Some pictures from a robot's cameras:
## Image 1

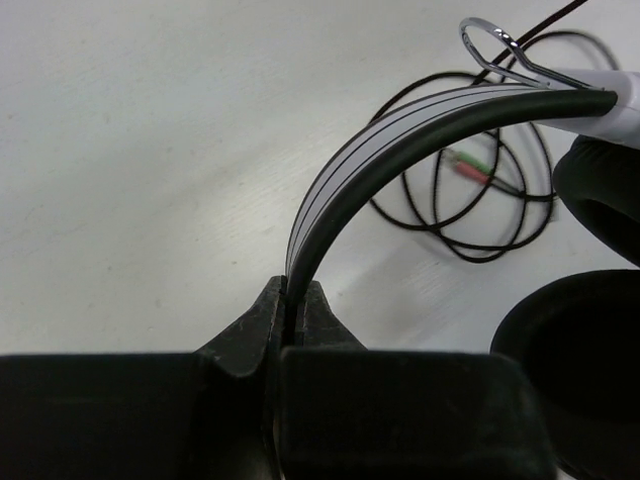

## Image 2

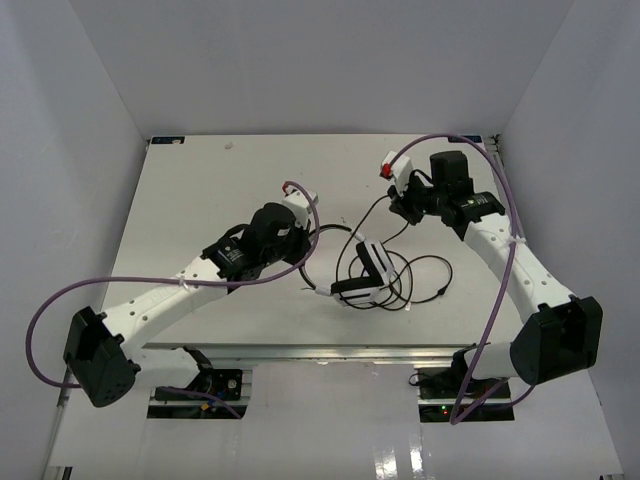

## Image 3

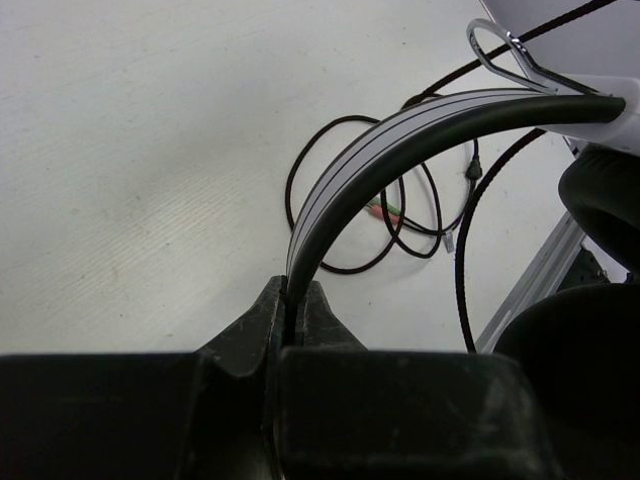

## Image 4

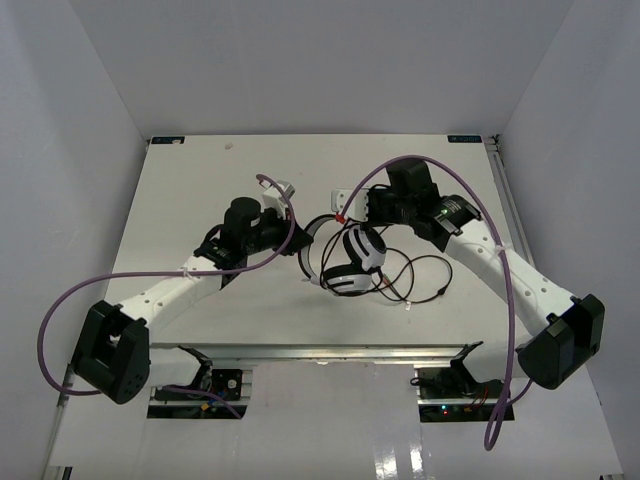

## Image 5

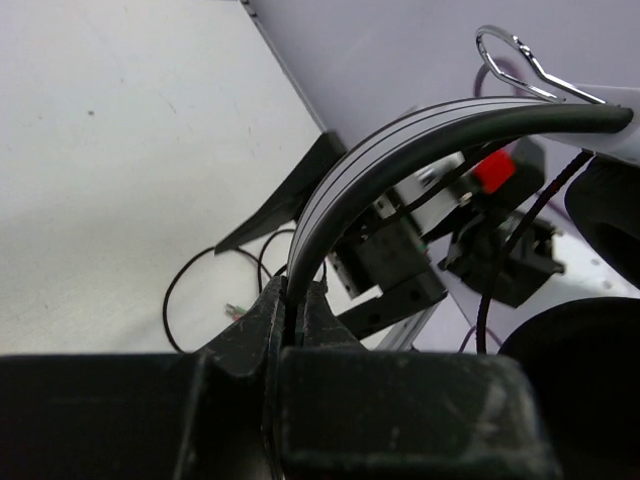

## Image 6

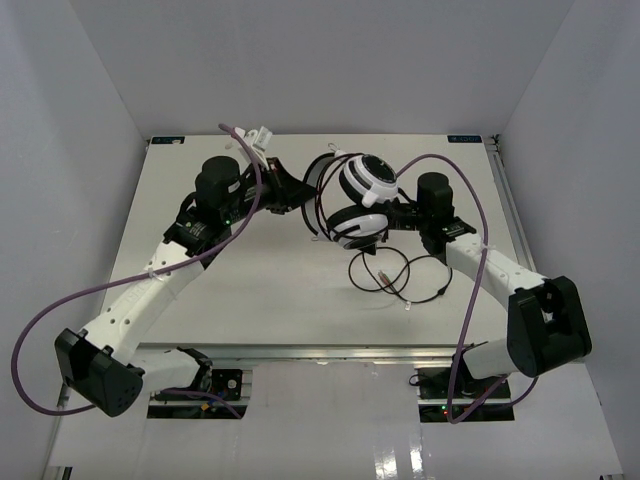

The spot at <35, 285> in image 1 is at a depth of 29 centimeters.
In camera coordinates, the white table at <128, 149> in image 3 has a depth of 28 centimeters.
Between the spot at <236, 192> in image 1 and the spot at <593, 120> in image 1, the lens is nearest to the spot at <593, 120> in image 1.
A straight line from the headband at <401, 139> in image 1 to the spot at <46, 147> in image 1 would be 30 centimeters long.
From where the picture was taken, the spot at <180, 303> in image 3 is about 28 centimeters away.
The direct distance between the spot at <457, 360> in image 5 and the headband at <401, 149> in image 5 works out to 8 centimeters.
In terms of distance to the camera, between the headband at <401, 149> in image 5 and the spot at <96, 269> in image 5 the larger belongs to the spot at <96, 269> in image 5.
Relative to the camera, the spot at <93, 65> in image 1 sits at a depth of 31 centimeters.
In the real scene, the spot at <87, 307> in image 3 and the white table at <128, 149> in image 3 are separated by 11 centimeters, point to point.
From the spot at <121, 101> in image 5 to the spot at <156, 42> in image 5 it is 13 centimeters.
